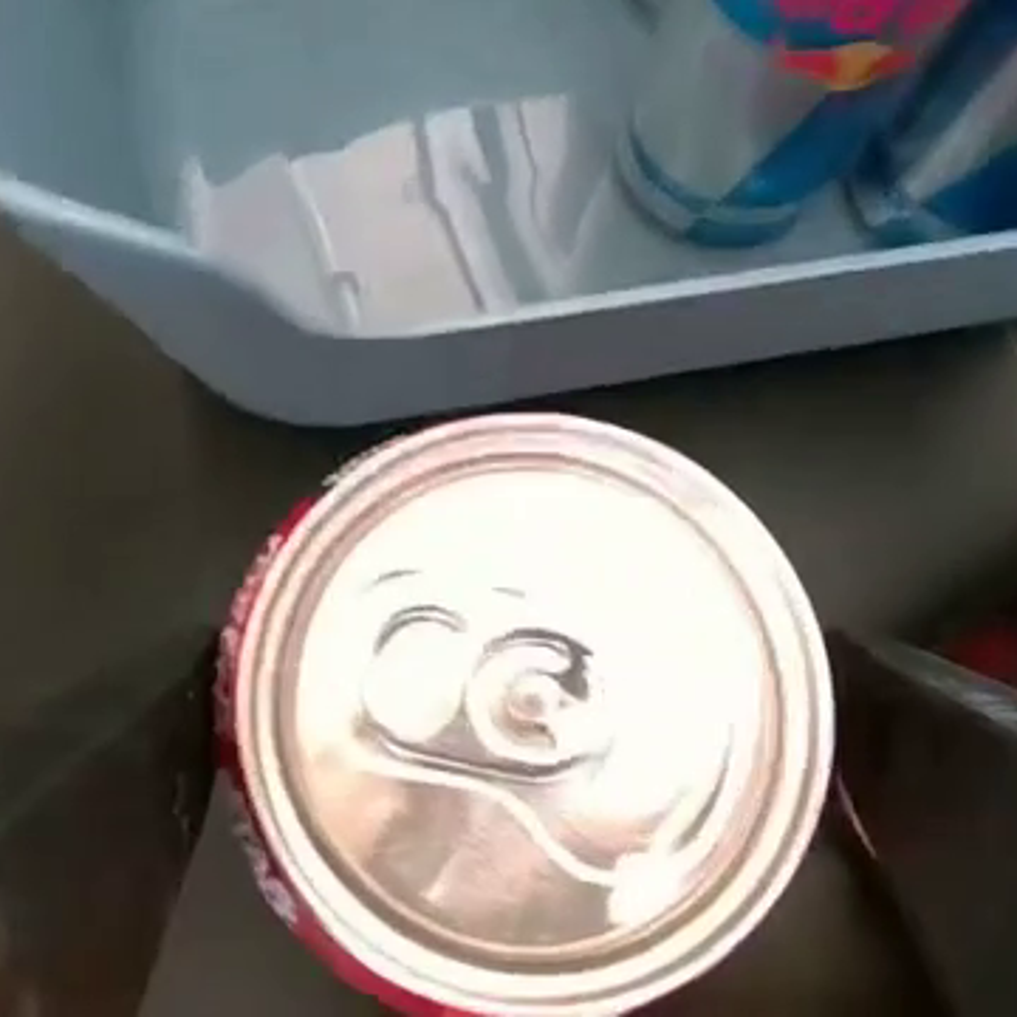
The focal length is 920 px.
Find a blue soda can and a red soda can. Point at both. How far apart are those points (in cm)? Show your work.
Blue soda can: at (778, 74), depth ≈ 17.0 cm
Red soda can: at (526, 687), depth ≈ 8.1 cm
Offset across the image ≈ 11.3 cm
Depth offset = 17.0 - 8.1 = 8.9 cm
Distance = √(offset across the image² + depth offset²) = √(11.3² + 8.9²) = 14.4 cm
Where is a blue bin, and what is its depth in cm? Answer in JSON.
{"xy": [306, 170], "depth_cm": 23.0}
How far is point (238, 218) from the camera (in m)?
0.226
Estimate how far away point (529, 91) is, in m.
0.238
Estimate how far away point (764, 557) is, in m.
0.088
